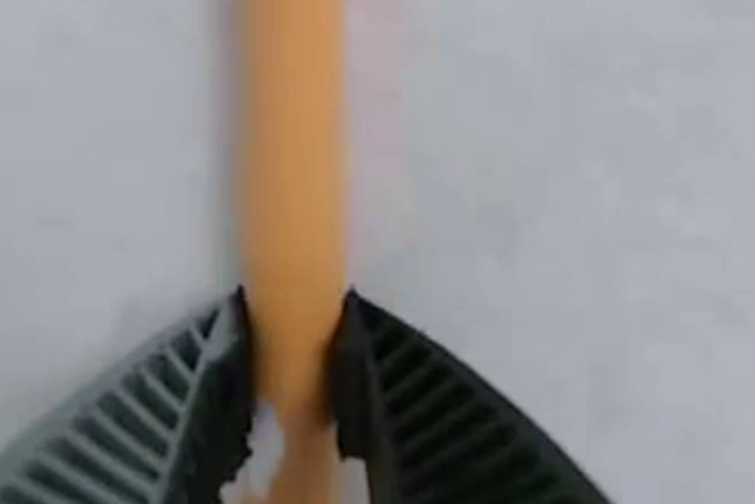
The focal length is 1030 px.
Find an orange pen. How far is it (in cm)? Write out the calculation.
Position in the image: (289, 28)
Opposite edges: (242, 223), (345, 223)
Size in pixels = 345 − 242 = 103 px
True size ≈ 1.3 cm
Distance = focal length × true size ÷ size in pixels = 1030 × 1.3 ÷ 103 = 13.0 cm
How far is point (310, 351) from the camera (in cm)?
12.8
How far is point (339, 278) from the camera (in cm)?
13.1
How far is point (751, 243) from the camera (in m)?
0.134
